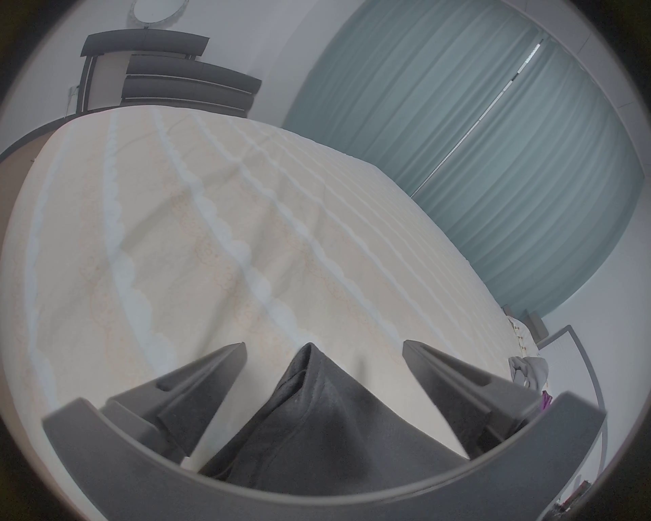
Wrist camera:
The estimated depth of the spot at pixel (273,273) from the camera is 13.1 cm.
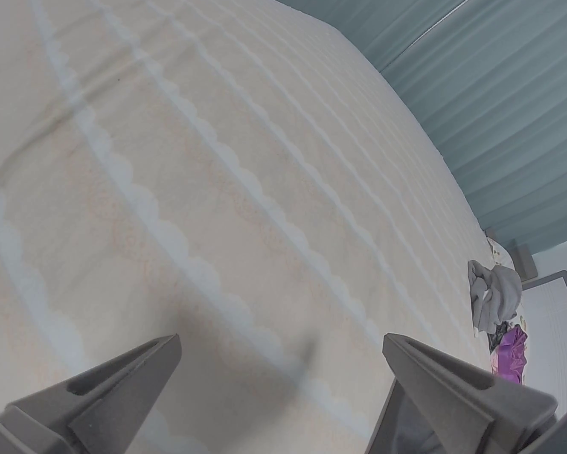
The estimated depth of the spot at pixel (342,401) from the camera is 13.8 cm.
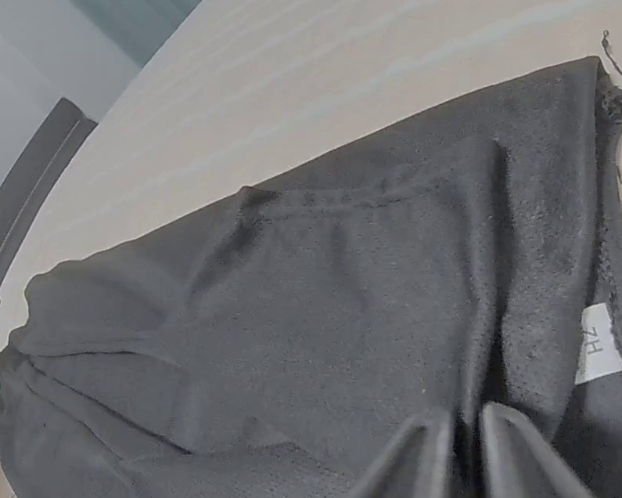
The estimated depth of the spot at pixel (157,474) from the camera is 16.4 cm.
